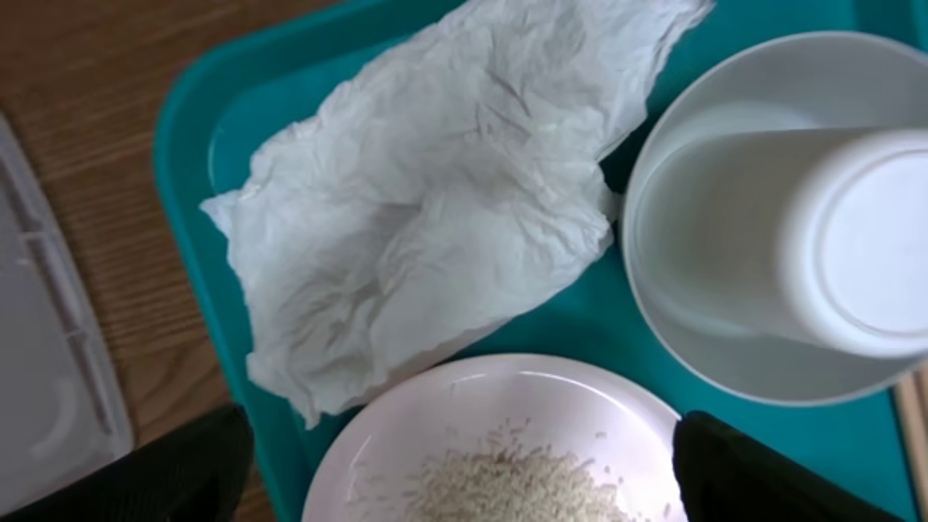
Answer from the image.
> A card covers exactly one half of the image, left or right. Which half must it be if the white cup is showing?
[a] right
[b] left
[b] left
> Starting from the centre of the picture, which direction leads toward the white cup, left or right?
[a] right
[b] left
[a] right
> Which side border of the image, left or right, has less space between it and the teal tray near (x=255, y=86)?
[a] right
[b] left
[b] left
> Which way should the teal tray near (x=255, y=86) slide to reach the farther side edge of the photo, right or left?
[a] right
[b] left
[a] right
